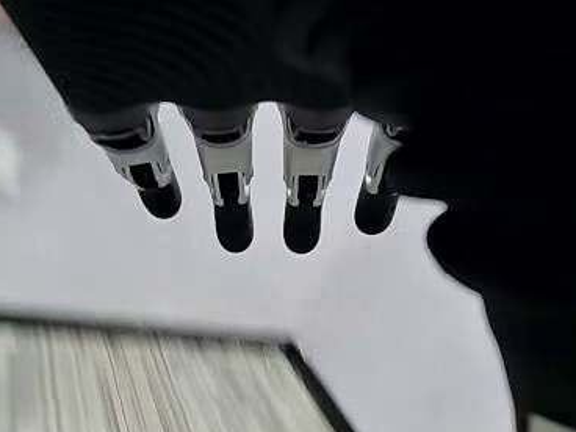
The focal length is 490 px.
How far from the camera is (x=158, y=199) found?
0.562ft

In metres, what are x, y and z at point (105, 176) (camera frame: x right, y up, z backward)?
(-0.292, 0.062, -0.805)

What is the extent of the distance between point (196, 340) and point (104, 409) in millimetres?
274

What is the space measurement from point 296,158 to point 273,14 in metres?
0.080

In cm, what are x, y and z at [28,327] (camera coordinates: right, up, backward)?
(-47.2, -20.3, -86.7)

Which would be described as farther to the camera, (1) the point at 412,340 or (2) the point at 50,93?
(1) the point at 412,340

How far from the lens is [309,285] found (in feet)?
3.602

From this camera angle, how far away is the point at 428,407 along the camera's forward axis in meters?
0.824

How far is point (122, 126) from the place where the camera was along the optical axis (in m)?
0.116

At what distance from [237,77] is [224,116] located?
3.4 centimetres

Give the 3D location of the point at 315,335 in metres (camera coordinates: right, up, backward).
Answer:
(0.065, -0.278, -1.107)

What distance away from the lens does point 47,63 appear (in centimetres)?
8.9

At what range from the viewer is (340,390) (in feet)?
3.252

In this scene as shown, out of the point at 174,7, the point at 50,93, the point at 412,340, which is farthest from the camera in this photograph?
the point at 412,340

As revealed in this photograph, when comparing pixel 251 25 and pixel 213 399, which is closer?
pixel 251 25

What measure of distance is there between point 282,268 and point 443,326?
0.353 m

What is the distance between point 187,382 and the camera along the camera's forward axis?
3.109ft

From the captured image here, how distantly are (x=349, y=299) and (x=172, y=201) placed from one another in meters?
0.920

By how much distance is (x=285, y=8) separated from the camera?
68 mm

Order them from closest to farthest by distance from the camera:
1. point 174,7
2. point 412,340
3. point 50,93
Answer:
point 174,7 → point 50,93 → point 412,340

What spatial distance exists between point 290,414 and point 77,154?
0.660 meters

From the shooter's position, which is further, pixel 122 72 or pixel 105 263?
pixel 105 263

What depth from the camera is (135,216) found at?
854 millimetres
